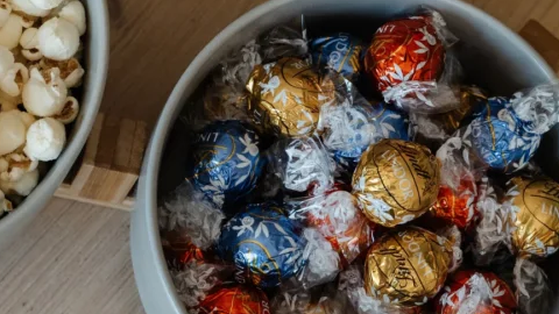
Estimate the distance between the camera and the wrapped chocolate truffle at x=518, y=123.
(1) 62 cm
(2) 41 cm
1
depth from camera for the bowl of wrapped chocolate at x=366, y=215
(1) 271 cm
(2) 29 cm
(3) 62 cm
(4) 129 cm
3
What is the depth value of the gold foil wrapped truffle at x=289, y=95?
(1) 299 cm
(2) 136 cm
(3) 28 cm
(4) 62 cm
4
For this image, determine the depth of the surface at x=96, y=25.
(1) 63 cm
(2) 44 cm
1
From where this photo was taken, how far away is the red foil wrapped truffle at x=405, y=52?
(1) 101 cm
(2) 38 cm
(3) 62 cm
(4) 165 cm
3
